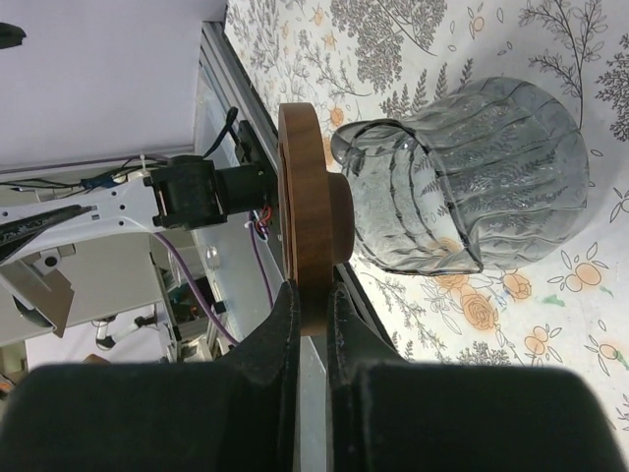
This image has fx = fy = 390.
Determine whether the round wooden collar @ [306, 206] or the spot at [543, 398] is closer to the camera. spot at [543, 398]
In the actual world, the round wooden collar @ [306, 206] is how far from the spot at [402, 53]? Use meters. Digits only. 0.210
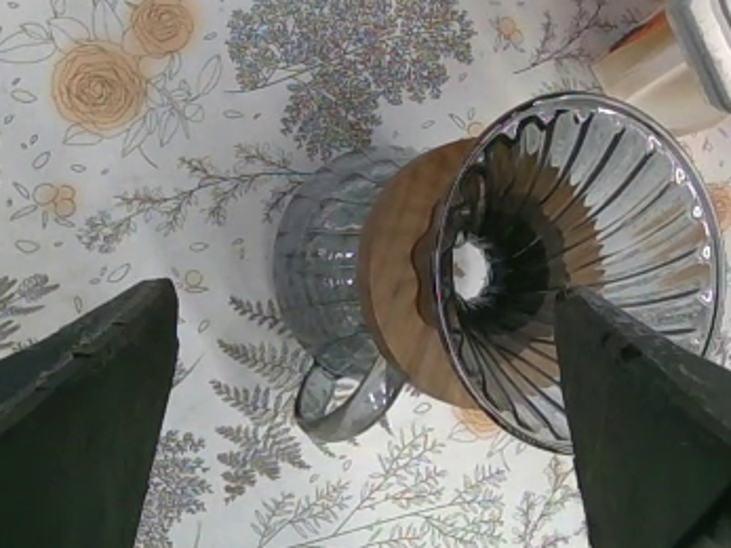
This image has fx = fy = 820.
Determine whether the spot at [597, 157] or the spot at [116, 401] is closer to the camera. spot at [116, 401]
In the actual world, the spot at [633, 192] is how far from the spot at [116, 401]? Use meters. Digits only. 0.213
